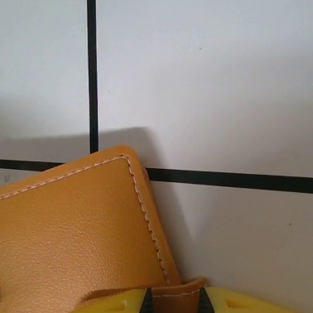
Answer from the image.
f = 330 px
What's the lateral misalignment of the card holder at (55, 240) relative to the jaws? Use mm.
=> Estimate: 38mm left.
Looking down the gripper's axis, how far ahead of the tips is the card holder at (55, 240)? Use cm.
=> Approximately 1.5cm.
